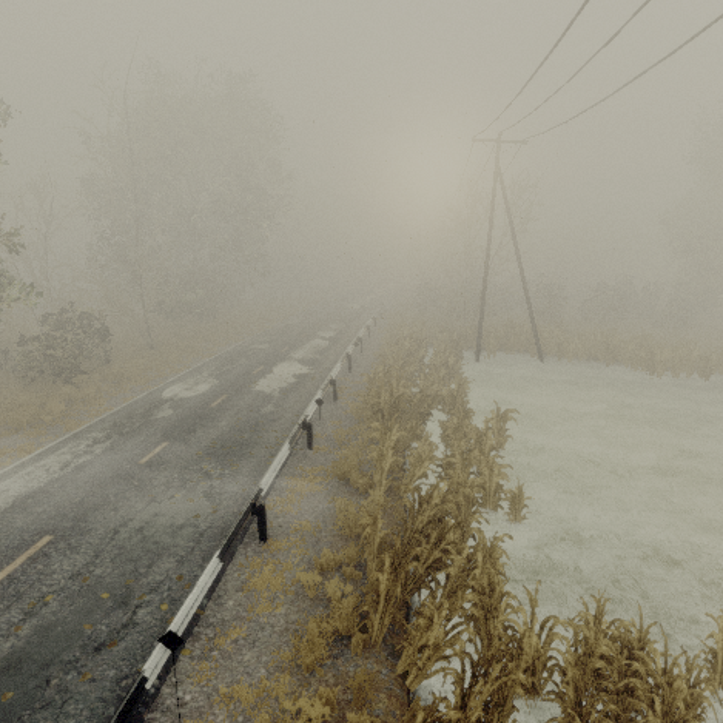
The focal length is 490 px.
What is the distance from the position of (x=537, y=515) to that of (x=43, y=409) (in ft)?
60.8

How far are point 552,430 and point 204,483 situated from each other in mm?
12483

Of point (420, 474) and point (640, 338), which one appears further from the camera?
point (640, 338)

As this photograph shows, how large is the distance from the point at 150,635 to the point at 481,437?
31.0ft

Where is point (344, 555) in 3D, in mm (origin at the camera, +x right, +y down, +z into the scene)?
(-303, 3809, 9802)

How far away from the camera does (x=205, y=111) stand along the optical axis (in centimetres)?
3353

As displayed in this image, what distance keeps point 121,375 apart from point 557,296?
31711mm

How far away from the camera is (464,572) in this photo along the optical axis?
8.47 metres

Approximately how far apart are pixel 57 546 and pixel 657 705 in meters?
10.7

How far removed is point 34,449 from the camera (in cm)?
1595

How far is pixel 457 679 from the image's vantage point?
600 centimetres

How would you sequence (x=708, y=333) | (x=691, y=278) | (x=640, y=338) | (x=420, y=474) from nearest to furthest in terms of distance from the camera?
(x=420, y=474) → (x=640, y=338) → (x=708, y=333) → (x=691, y=278)

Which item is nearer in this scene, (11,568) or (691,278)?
(11,568)

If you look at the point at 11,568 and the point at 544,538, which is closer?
the point at 11,568

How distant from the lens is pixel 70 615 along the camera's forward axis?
8524mm

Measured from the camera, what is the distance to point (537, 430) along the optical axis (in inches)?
723

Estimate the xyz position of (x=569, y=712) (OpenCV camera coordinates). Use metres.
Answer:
(2.44, 4.10, 5.63)

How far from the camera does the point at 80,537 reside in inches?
423

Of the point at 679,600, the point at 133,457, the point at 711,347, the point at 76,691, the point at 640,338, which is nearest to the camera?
the point at 76,691

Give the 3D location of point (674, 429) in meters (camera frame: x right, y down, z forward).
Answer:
(12.02, 2.60, 18.03)

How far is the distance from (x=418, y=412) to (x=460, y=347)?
33.7 feet
